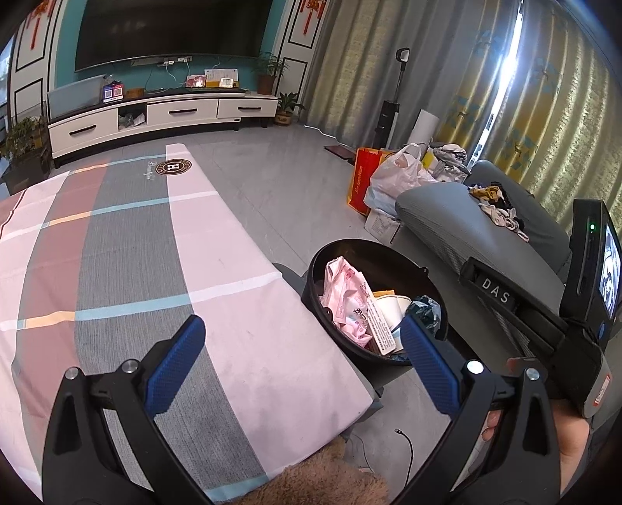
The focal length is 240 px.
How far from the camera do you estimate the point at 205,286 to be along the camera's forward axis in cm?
25.9

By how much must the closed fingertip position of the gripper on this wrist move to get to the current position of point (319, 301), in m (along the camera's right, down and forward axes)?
(0.020, 0.023, 0.139)

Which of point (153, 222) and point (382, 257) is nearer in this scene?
point (153, 222)

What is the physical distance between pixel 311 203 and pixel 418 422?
1104 millimetres

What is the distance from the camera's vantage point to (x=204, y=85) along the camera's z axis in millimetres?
1600

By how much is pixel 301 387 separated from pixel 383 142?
1.880 metres

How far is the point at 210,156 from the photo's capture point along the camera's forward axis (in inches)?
55.80

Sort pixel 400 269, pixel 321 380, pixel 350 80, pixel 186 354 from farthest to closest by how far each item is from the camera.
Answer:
pixel 350 80 → pixel 400 269 → pixel 321 380 → pixel 186 354

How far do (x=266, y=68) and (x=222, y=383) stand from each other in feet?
8.276

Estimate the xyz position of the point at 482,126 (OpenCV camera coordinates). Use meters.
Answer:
(1.305, -0.898, 1.188)

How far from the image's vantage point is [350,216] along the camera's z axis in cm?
125.1

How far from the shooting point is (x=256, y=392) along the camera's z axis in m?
0.190

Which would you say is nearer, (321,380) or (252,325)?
(321,380)

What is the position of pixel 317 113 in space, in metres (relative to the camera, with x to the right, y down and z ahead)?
(0.169, -1.558, 2.392)

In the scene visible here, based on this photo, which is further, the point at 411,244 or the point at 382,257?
the point at 411,244

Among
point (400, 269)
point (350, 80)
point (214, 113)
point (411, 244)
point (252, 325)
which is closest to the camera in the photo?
point (252, 325)

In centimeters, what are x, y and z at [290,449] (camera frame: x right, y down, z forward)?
(-1.1, 17.4, 15.5)

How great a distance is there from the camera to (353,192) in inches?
50.24

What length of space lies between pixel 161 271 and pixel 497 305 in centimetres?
32.5

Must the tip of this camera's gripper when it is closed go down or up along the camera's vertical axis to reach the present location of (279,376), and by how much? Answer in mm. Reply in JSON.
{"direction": "down", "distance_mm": 86}

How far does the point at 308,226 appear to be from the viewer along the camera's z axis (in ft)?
3.581

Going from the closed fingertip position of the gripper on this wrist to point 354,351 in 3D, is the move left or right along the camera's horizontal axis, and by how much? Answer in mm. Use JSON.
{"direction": "right", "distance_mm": 56}

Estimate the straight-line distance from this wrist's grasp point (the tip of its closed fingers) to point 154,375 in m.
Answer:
0.086

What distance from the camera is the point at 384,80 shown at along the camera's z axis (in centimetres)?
166.9

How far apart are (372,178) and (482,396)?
112.4 centimetres

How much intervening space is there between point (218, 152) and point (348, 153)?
1.160 meters

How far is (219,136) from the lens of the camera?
5.625ft
